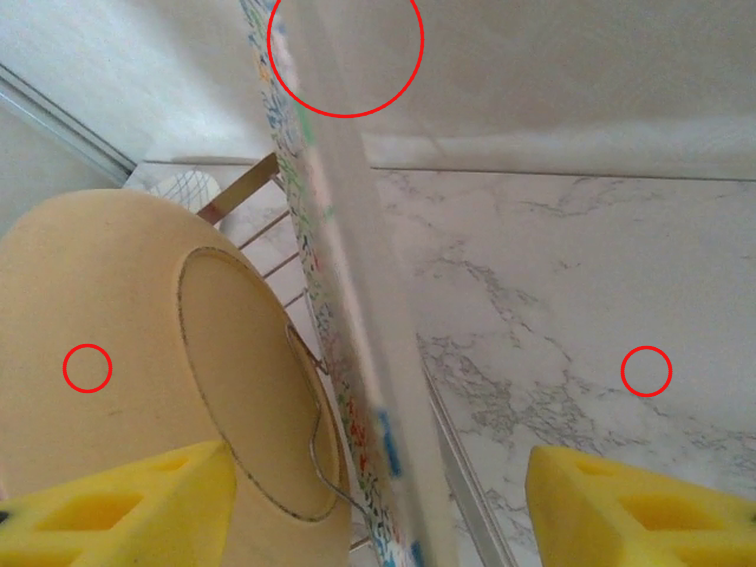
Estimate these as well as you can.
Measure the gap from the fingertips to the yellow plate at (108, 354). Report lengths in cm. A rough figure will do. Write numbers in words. Eight centimetres
